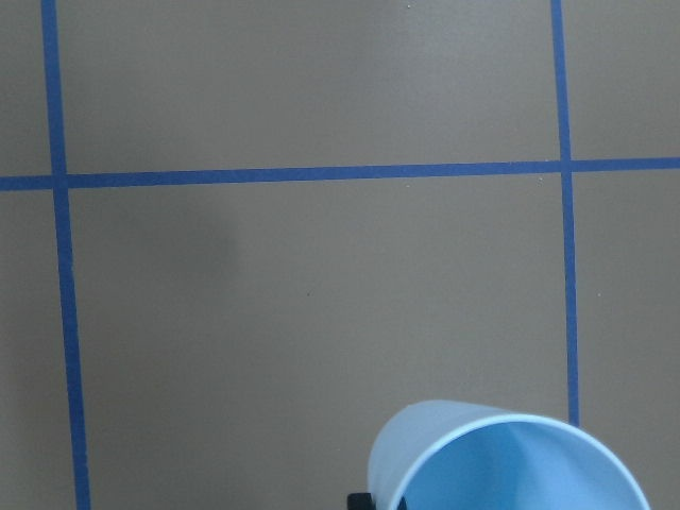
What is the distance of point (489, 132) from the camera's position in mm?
412

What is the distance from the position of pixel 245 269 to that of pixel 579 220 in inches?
11.35

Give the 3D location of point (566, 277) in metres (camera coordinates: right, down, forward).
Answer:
(0.197, 0.018, 0.429)

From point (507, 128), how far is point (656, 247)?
0.582 feet

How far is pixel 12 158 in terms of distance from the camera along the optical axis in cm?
35.3

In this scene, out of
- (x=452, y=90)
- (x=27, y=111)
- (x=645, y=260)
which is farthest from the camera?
(x=645, y=260)

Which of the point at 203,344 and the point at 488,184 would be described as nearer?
the point at 203,344

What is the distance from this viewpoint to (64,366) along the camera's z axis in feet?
1.20

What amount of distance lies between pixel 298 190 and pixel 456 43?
0.587 feet

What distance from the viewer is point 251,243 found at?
38.4 cm

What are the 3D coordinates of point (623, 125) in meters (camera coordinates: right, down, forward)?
(0.249, -0.115, 0.433)

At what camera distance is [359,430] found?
404 mm

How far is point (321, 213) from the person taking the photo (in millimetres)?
392

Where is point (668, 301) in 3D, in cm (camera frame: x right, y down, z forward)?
(29.9, 4.0, 44.7)

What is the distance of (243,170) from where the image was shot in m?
0.38

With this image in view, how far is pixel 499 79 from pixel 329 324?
0.25 meters

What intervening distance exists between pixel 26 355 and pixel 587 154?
478 mm

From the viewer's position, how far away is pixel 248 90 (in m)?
0.38

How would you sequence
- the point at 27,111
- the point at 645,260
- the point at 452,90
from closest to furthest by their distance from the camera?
the point at 27,111 < the point at 452,90 < the point at 645,260

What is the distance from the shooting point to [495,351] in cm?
42.1

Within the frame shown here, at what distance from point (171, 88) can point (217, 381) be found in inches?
8.89

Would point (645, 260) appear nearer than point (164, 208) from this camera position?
No

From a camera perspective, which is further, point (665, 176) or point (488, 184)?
point (665, 176)
